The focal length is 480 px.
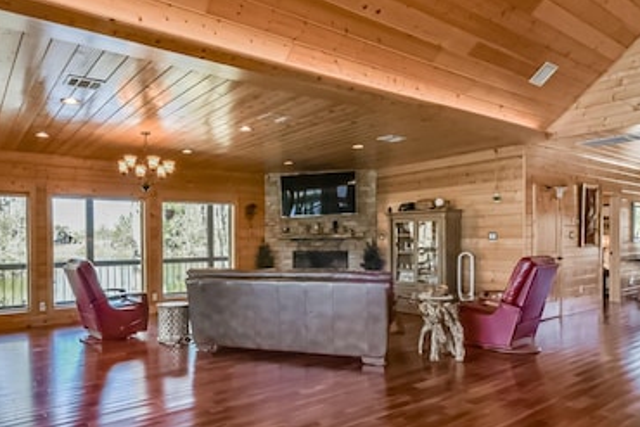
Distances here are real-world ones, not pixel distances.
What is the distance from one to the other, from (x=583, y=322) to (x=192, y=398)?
6342 mm

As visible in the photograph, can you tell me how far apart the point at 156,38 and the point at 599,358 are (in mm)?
5290

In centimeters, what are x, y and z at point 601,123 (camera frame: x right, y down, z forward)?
(332, -105, 658)

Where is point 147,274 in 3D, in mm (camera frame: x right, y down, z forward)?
(-3056, 1072, 7988)

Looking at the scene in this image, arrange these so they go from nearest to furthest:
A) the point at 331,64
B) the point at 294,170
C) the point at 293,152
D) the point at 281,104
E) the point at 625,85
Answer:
the point at 331,64 → the point at 281,104 → the point at 625,85 → the point at 293,152 → the point at 294,170

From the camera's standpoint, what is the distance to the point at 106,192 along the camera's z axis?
755 cm

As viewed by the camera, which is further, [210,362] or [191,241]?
[191,241]

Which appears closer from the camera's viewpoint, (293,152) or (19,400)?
(19,400)

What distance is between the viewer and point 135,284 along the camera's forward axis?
808 centimetres

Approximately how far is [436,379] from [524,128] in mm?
3599

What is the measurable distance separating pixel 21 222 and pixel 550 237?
810 centimetres

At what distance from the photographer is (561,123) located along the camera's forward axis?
22.8 feet

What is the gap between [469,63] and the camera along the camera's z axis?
5.06 m

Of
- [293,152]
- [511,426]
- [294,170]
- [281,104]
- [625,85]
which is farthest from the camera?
[294,170]

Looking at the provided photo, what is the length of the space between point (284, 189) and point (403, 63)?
494 centimetres

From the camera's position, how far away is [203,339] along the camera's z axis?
207 inches

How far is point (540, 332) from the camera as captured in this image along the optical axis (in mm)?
6944

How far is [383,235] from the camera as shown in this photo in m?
9.12

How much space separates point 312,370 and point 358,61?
2.87 metres

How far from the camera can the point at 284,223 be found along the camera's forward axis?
9398 mm

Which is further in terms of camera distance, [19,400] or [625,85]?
[625,85]

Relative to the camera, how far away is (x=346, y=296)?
4876 mm

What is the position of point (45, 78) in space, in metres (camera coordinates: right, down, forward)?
(-2.31, -1.14, 3.79)
